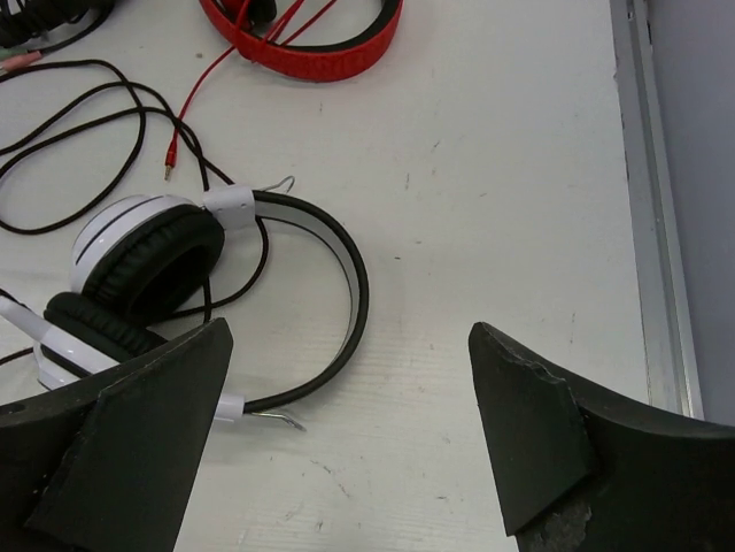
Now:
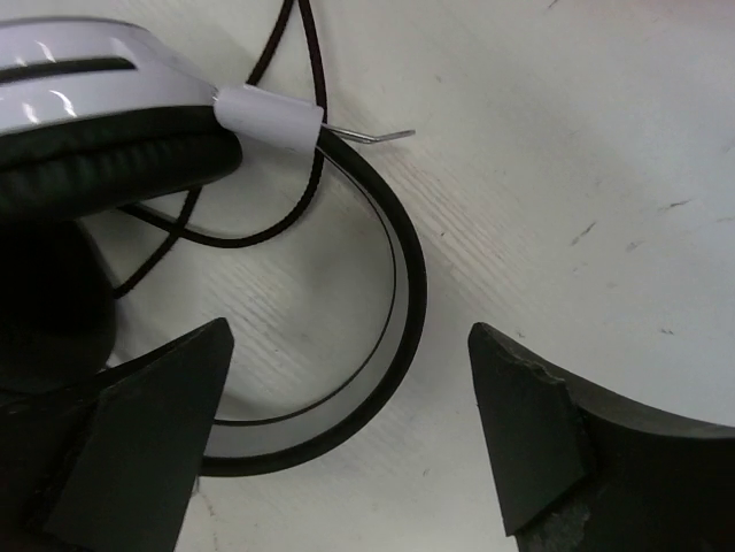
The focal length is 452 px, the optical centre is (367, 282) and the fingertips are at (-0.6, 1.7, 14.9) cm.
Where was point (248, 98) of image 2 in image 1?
[211, 194]
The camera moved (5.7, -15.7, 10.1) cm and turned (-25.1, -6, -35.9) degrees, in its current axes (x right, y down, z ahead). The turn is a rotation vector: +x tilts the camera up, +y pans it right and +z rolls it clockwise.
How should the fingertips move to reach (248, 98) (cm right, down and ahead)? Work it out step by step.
Match in image 1: (211, 194)
Lens distortion: small
Corrected for the turn = (211, 194) rotated by (25.1, 6, 35.9) degrees = (396, -114)
Parallax in y = -114 - 98 = -212 px
Pixels from centre = -114 - 282 = -396 px
Depth = (focal length · move down - pixels from centre · move ahead) / parallax = (452 · (-15.7) - (-396) · 10.1) / (-212) = (-7096.4 - (-3999.6)) / (-212) = -3096.8 / (-212) = 14.6 cm
Right of the camera = (x - centre x) · depth / focal length = (248 - 367) · 14.6 / 452 = -3.8 cm
Down from the camera = (y - centre y) · depth / focal length = (98 - 282) · 14.6 / 452 = -5.9 cm
Offset = (right, down, depth) - fingertips = (-3.8, -5.9, 14.6) - (-0.6, 1.7, 14.9) = (-3.2, -7.6, -0.3) cm
Between the fingers? no
